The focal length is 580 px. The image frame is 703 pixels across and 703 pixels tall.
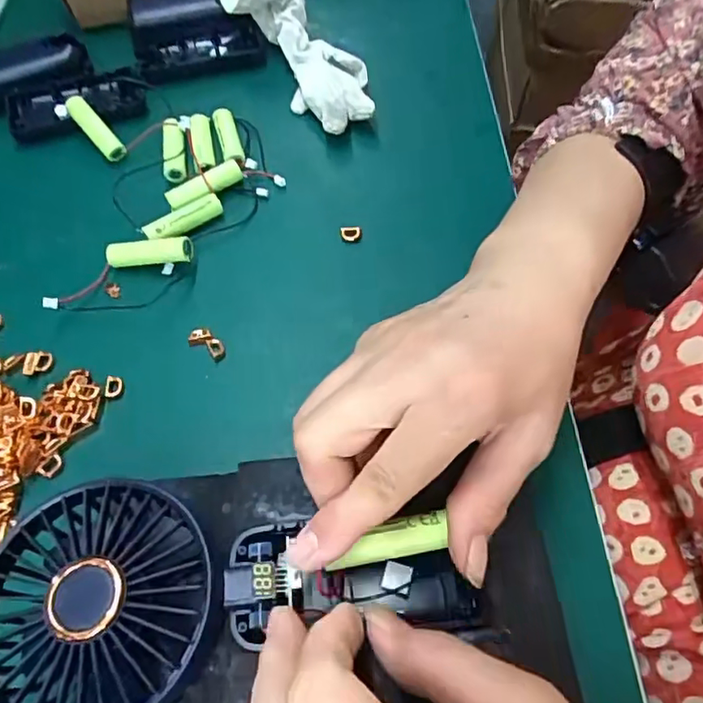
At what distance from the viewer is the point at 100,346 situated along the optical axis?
324 millimetres

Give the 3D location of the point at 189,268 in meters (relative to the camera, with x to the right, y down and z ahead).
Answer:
(-0.098, -0.050, 0.353)

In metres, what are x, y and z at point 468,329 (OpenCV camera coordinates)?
(0.043, -0.008, 0.214)

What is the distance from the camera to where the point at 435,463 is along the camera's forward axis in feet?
0.65

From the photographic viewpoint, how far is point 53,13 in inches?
19.04

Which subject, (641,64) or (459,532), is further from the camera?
(641,64)

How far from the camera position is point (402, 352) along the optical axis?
21.0 centimetres

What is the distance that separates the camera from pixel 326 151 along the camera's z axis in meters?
0.41

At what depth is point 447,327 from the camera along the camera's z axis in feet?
0.71

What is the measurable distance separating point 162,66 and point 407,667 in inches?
17.95

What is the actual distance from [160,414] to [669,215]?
29.2 cm

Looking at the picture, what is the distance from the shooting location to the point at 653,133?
0.945 feet

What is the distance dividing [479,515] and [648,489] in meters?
0.14

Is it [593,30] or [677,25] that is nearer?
[677,25]

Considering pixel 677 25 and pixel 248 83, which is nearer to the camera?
pixel 677 25

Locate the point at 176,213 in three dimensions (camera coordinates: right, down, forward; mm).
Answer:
(-109, -86, 363)

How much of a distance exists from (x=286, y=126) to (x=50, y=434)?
26.0 centimetres

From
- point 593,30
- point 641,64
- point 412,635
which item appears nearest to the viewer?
point 412,635

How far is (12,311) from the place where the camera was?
345 mm

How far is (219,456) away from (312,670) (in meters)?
0.14

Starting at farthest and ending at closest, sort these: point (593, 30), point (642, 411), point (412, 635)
point (593, 30) → point (642, 411) → point (412, 635)

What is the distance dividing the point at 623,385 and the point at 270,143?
28.5 centimetres

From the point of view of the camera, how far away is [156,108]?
17.06 inches
